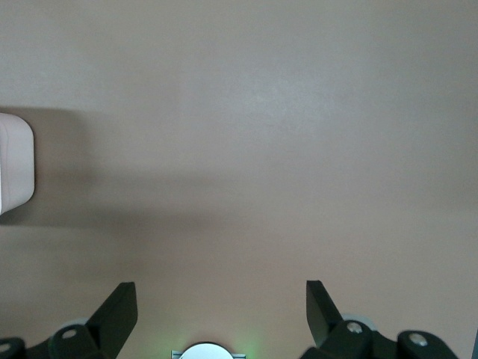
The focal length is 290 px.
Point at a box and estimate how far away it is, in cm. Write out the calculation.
Position in the image: (15, 165)
Edge pixels: (17, 116), (17, 206)
Apparent span = 206 - 116 = 90 px
Physical span: about 18.4 cm
Depth = focal length * physical span / apparent span = 290 * 18.4 / 90 = 59.3 cm
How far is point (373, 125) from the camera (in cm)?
63.3
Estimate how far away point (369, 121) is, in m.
0.631
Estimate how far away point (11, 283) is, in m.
0.681
